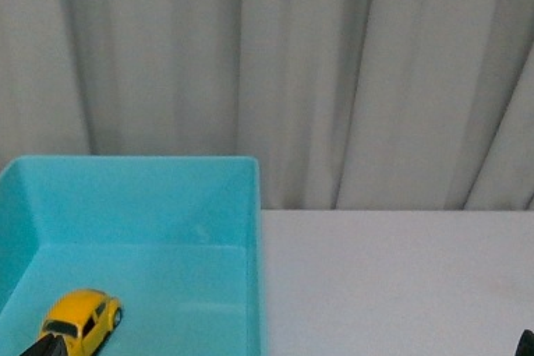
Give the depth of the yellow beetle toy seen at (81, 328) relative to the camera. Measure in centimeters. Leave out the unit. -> 40.2
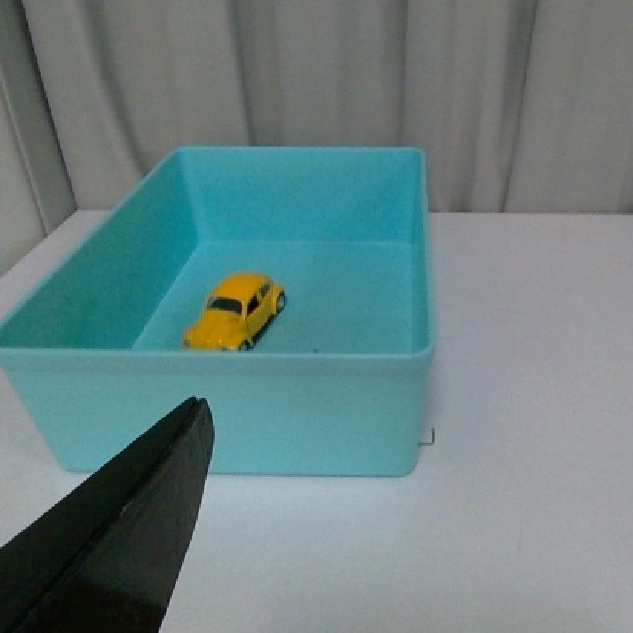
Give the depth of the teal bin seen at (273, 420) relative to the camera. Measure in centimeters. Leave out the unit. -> 35.3
